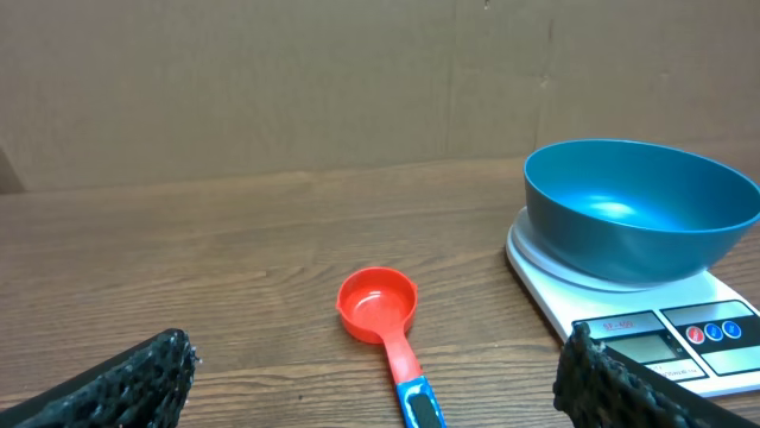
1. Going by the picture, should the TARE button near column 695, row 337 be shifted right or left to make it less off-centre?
left
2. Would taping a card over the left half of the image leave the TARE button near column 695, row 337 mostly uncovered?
yes
